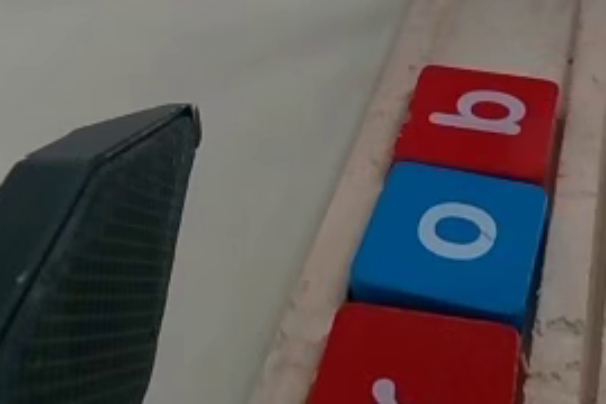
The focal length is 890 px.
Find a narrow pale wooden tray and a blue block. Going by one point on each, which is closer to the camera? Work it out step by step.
Narrow pale wooden tray: at (512, 12), depth ~ 21.8 cm
Blue block: at (452, 236), depth ~ 14.8 cm
Compare the depths: 14.8 < 21.8
Closer to the camera: blue block
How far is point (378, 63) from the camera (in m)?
0.206
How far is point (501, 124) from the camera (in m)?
0.172
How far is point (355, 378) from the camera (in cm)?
12.4
